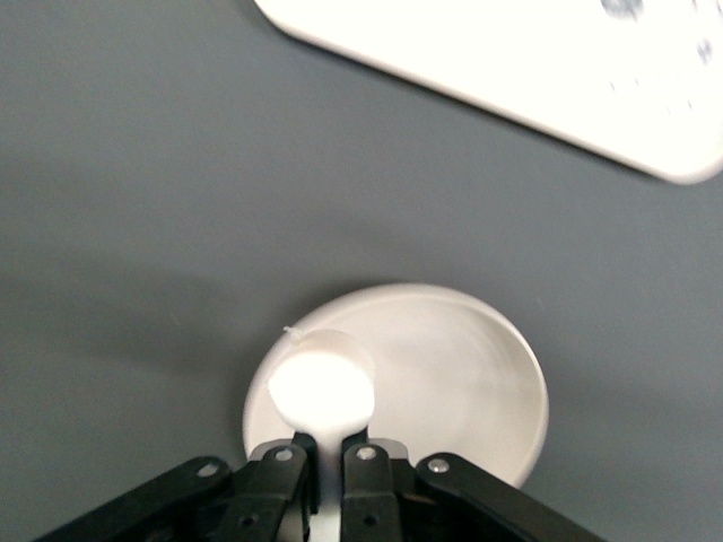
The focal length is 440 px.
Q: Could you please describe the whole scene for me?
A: A black two-fingered gripper reaches in from the bottom edge, holding a pale utensil with a rounded, brightly lit end over a round white dish. The dish rests on a plain grey surface, and part of a white object with rounded corners and some grey marks shows at the upper right.
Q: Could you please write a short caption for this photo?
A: A black gripper holds a pale spoon-like utensil over a round white dish on a grey surface.
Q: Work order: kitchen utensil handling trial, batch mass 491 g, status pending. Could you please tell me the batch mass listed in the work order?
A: The batch mass listed in the work order is 491 g.
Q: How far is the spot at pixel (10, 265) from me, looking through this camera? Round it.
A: 0.25 metres
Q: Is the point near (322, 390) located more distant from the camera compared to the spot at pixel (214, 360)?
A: nope
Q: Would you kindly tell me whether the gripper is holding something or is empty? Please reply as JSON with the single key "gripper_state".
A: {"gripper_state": "holding something"}
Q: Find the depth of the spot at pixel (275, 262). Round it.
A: 0.27 metres
